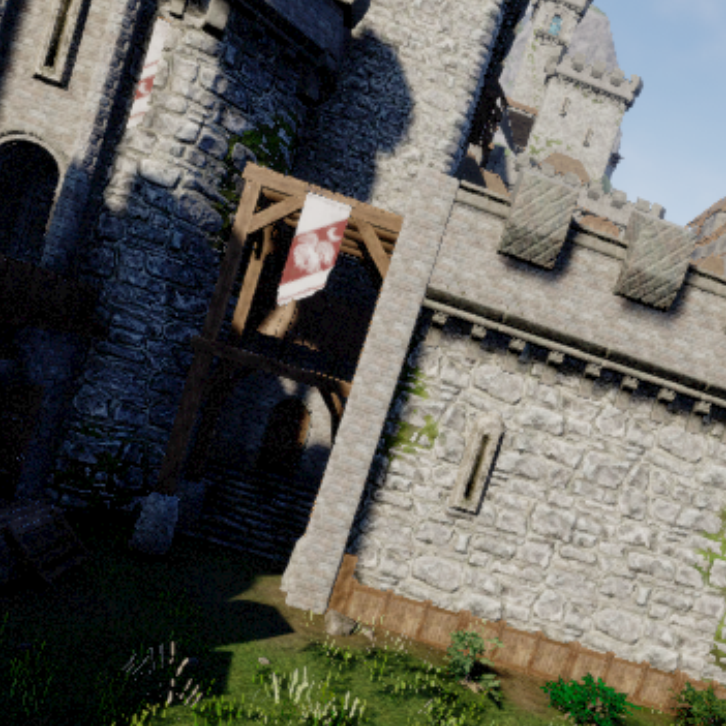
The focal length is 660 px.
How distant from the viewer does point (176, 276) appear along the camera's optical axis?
62.8 ft

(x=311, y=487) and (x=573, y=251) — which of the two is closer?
(x=573, y=251)

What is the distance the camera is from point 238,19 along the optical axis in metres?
19.1

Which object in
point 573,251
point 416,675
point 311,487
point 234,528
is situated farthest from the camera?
point 311,487

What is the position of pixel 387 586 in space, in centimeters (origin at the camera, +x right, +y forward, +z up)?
(65, 1609, -564)

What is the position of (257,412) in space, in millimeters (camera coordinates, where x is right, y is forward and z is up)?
(-3357, 22246, -1743)

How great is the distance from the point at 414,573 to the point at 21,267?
1089 centimetres

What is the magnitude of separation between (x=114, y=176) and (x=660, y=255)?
1385 centimetres

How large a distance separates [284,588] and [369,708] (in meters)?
5.48

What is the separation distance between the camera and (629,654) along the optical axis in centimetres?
1584

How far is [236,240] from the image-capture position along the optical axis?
1705 centimetres

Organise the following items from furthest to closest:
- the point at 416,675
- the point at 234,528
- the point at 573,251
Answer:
1. the point at 234,528
2. the point at 573,251
3. the point at 416,675

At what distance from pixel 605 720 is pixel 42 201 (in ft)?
71.4

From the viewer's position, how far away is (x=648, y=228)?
15.2 metres

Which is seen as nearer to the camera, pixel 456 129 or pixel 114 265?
pixel 114 265

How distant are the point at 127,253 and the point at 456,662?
43.5 ft

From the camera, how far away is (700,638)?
1581cm

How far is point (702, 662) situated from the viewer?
15784mm

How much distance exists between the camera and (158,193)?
18666 millimetres

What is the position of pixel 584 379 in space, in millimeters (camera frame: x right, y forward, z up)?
(5534, 16005, -441)

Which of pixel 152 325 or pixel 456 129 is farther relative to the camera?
pixel 456 129

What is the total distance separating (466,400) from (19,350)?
32.9 feet

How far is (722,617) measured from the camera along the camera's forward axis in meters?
15.8
